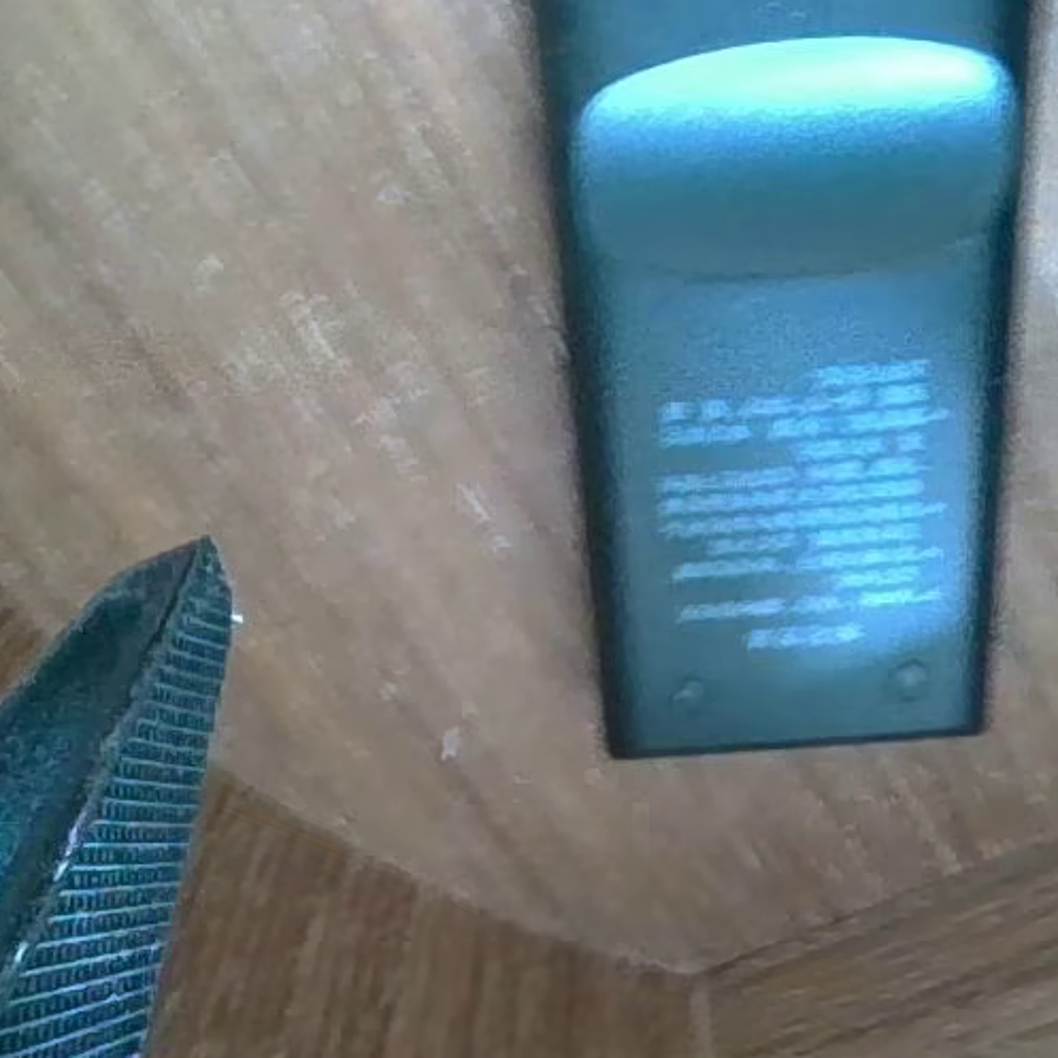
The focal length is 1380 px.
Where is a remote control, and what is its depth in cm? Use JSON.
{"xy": [792, 386], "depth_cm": 16.1}
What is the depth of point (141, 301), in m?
0.166
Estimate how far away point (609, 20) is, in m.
0.140
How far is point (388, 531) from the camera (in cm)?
18.5
